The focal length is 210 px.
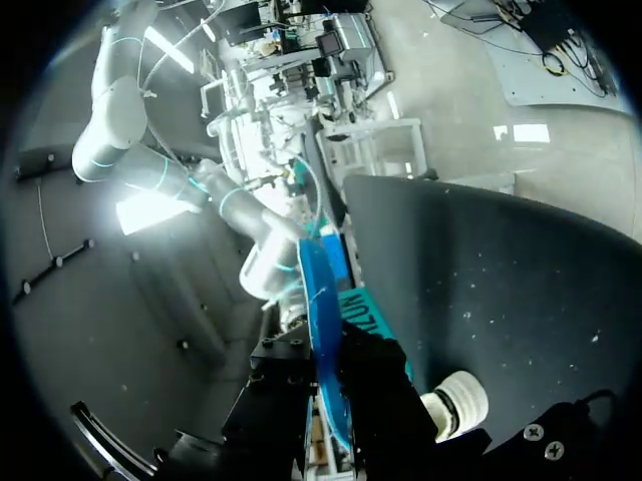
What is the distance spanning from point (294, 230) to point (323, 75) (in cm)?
208.7

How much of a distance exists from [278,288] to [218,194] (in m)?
0.29

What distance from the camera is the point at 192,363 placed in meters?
2.31

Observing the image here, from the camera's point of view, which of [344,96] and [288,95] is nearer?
[344,96]

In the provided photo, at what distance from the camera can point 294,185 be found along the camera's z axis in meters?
1.98

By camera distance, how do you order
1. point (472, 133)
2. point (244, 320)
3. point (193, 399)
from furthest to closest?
point (244, 320)
point (193, 399)
point (472, 133)

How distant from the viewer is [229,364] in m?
2.86

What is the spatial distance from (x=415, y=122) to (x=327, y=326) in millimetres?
1475

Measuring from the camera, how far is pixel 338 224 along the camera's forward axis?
1.31 metres

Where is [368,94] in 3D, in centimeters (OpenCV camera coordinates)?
(34.7, -140.4, 154.0)

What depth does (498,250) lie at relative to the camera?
117 mm

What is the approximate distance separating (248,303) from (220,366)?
192.3 centimetres

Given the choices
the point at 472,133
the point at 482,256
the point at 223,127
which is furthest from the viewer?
the point at 223,127

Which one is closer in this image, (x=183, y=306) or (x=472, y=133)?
(x=472, y=133)

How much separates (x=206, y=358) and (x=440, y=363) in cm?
375.3

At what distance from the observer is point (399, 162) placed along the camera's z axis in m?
1.63

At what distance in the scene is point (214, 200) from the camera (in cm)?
48.8

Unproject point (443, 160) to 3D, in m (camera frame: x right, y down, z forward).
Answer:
(0.690, -0.534, 1.081)

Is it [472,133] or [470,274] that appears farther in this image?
[472,133]

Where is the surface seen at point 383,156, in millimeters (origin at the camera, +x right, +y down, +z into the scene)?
(520, -897, 1894)

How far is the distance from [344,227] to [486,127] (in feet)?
3.50

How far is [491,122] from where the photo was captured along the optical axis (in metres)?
0.60

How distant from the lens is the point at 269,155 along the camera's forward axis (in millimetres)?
1886
